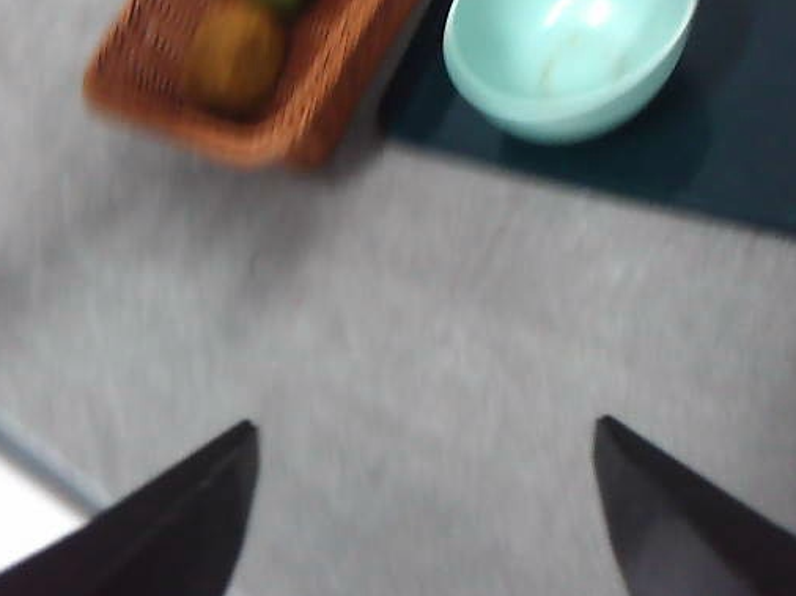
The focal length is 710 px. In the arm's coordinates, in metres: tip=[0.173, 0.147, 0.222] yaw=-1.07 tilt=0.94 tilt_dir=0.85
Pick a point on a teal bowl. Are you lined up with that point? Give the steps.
Teal bowl: at (573, 13)
Going straight down, the gripper lands at: (634, 565)
Offset right in the picture ≈ 0.008 m (measured in the arm's xy plane; from this camera angle, the point appears left of the landing spot)
Offset up in the picture ≈ 0.282 m
Picture right, in the arm's axes = (cos(yaw), sin(yaw)) = (cos(-1.07), sin(-1.07)) = (0.480, -0.877)
Picture up, in the arm's axes = (-sin(yaw), cos(yaw)) = (0.877, 0.480)
Move = offset right × picture right + offset up × picture up = 0.008 × (0.480, -0.877) + 0.282 × (0.877, 0.480) = (0.251, 0.128) m
Target = tip + move = (0.173, 0.147) + (0.251, 0.128) = (0.424, 0.275) m
Length of the move = √(0.251² + 0.128²) = 0.282 m
Lined up (within 0.02 m)? 0.282 ≥ 0.02, so no
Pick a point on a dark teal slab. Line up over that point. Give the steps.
Dark teal slab: at (776, 128)
Going straight down, the gripper lands at: (634, 565)
Offset right in the picture ≈ 0.092 m
Offset up in the picture ≈ 0.188 m
Picture right, in the arm's axes = (cos(yaw), sin(yaw)) = (cos(-1.07), sin(-1.07)) = (0.480, -0.877)
Picture up, in the arm's axes = (-sin(yaw), cos(yaw)) = (0.877, 0.480)
Move = offset right × picture right + offset up × picture up = 0.092 × (0.480, -0.877) + 0.188 × (0.877, 0.480) = (0.209, 0.010) m
Target = tip + move = (0.173, 0.147) + (0.209, 0.010) = (0.382, 0.157) m
Length of the move = √(0.209² + 0.010²) = 0.209 m
Lined up before the move (within 0.02 m)? 0.209 ≥ 0.02, so no
